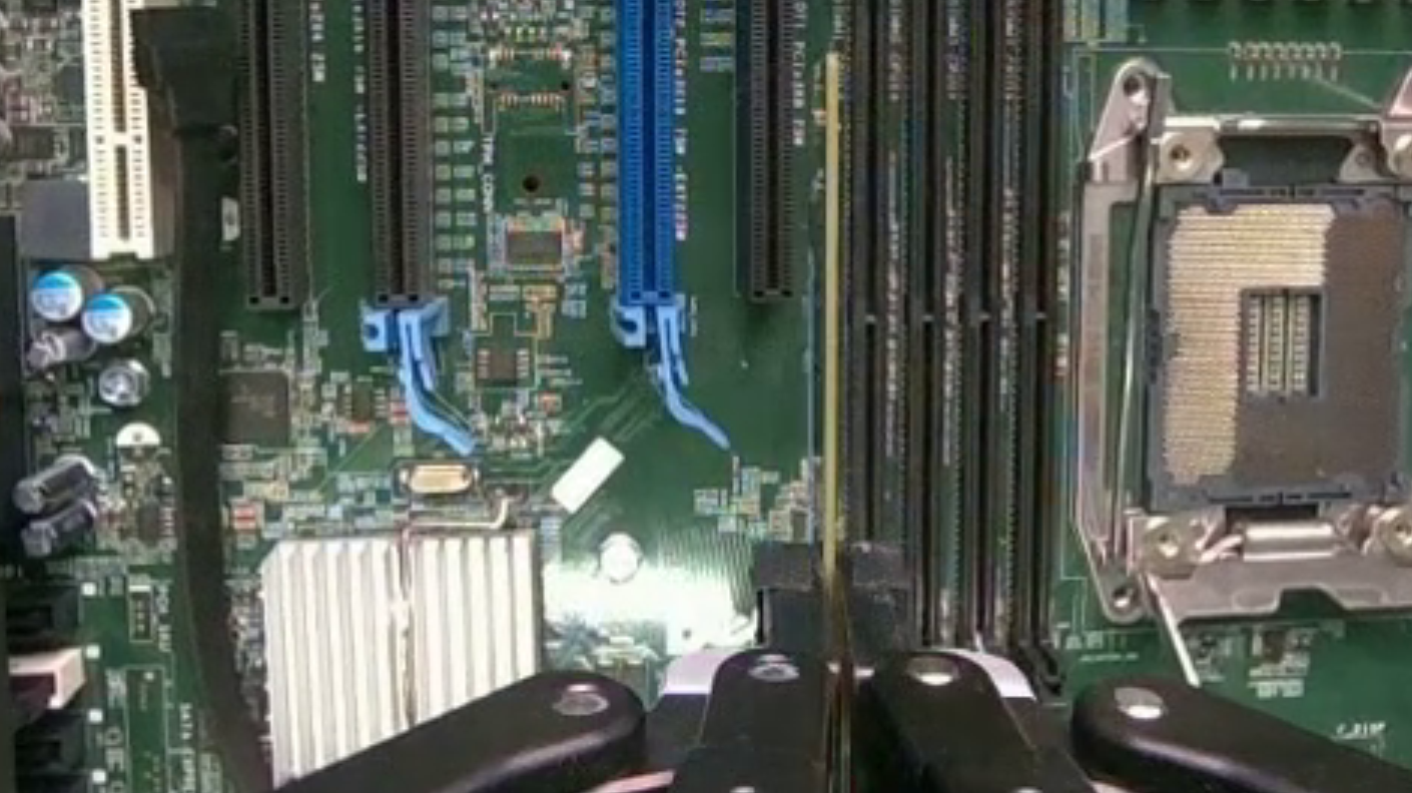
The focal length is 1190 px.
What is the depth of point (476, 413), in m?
0.20
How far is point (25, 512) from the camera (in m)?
0.19
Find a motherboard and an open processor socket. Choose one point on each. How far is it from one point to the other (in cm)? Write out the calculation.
Motherboard: pixel (518, 130), depth ≈ 20.1 cm
Open processor socket: pixel (1281, 352), depth ≈ 21.7 cm
Offset across the image ≈ 14.3 cm
Depth offset = 21.7 − 20.1 = 1.6 cm
Distance = √(offset across the image² + depth offset²) = √(14.3² + 1.6²) = 14.4 cm
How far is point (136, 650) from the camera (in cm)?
20.0
